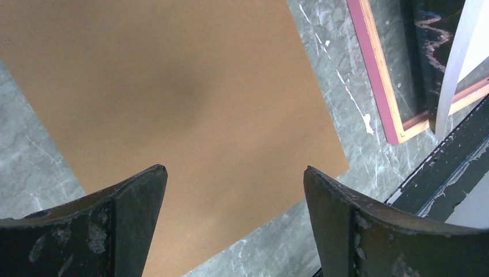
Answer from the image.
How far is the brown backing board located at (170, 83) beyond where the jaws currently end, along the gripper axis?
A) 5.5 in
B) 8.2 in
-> A
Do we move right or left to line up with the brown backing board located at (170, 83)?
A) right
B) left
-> B
